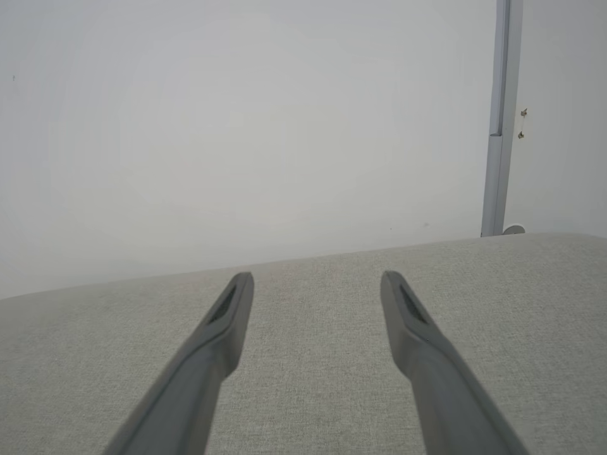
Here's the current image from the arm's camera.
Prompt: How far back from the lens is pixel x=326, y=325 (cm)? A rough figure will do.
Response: 32

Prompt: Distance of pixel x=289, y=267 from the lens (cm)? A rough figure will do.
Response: 44

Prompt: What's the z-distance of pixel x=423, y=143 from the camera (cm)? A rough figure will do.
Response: 53

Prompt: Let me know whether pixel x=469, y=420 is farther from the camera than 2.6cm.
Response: yes

